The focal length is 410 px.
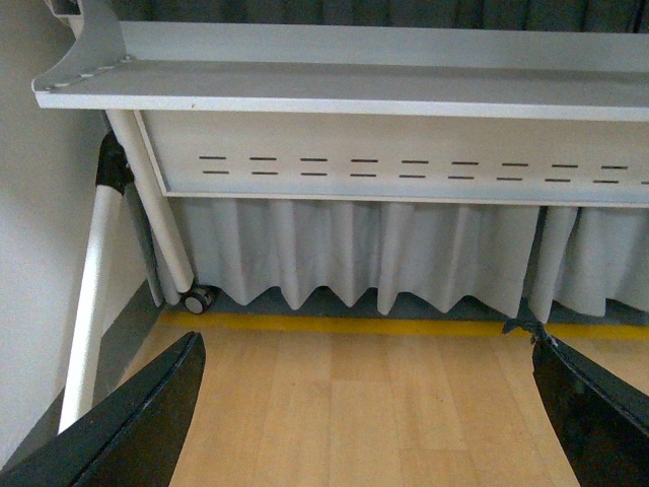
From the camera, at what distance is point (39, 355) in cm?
61.4

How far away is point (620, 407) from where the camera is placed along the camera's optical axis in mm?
72

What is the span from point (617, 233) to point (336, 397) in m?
0.656

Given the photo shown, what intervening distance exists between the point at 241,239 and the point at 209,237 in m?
0.079

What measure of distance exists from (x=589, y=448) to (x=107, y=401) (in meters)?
0.093

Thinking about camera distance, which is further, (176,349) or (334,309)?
(334,309)

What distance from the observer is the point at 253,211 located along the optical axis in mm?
835

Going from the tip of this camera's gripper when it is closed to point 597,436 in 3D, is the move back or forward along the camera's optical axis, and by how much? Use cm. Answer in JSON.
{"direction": "back", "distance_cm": 2.4}

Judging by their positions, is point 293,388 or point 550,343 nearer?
point 550,343

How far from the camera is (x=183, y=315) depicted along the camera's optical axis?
91.9cm

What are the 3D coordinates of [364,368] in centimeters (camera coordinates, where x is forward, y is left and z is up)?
(81.5, -8.1, -24.1)

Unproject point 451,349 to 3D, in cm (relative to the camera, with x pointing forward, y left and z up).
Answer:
(86.1, -27.2, -21.3)

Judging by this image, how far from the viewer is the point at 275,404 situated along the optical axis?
0.747 metres

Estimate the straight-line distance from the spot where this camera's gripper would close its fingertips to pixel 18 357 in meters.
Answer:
0.666

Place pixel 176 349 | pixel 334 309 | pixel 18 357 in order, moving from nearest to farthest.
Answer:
pixel 176 349 < pixel 18 357 < pixel 334 309

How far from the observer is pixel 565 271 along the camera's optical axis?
860 millimetres

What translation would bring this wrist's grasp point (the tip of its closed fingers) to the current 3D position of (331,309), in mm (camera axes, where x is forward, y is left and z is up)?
(842, -7, -119)

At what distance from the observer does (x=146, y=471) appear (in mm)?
75

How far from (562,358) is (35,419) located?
0.758 metres

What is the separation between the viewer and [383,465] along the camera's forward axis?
2.150 ft

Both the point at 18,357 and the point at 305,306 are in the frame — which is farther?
the point at 305,306

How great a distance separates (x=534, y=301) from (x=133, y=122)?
33.49 inches

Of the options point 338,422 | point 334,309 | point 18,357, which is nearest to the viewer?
point 18,357

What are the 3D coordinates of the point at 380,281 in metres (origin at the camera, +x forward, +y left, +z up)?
(0.887, -0.124, -0.070)

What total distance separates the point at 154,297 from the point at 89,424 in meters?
0.906

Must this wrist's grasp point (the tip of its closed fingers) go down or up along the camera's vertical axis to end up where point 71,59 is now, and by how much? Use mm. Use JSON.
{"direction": "up", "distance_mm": 267}

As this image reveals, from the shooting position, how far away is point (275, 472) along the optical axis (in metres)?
0.641
